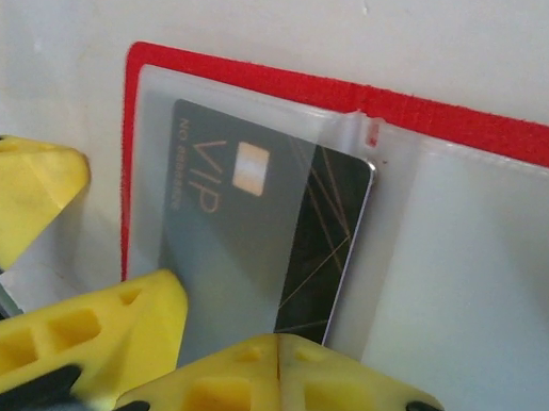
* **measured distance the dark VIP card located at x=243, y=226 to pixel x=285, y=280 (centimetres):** 1.6
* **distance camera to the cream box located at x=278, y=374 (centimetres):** no cream box in this image
